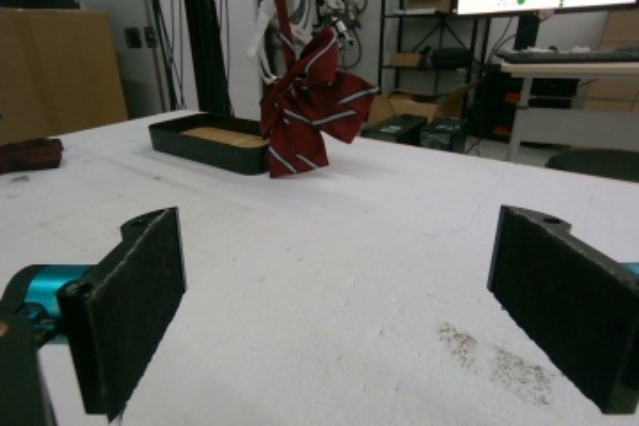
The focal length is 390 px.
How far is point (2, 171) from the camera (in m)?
0.440
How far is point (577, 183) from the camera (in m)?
0.361
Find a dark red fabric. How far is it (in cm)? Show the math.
Location: (318, 100)
Edge pixels: (308, 169), (328, 28)
Size in pixels = sqrt((328 - 308)^2 + (169 - 28)^2) = 142 px
Actual size: about 13.5 cm
Distance = focal length * actual size / size in pixels = 390 * 13.5 / 142 = 37.1 cm
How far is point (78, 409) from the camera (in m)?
0.165
